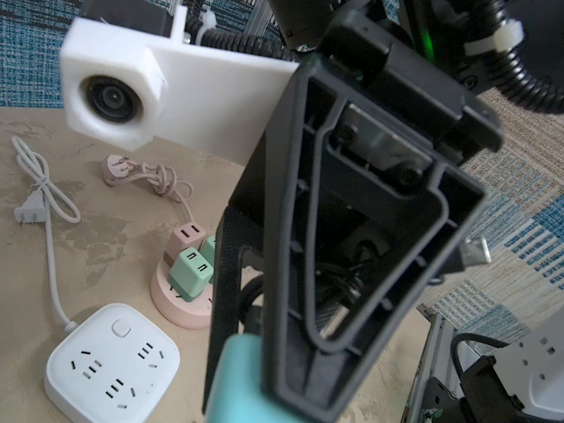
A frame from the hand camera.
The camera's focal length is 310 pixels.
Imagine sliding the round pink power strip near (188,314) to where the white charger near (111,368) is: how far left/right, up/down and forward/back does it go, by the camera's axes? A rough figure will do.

Left by 0.05 m; down by 0.03 m; back by 0.08 m.

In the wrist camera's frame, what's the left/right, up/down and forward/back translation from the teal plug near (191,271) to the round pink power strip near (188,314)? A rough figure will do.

Left by 0.01 m; down by 0.05 m; forward by 0.02 m.

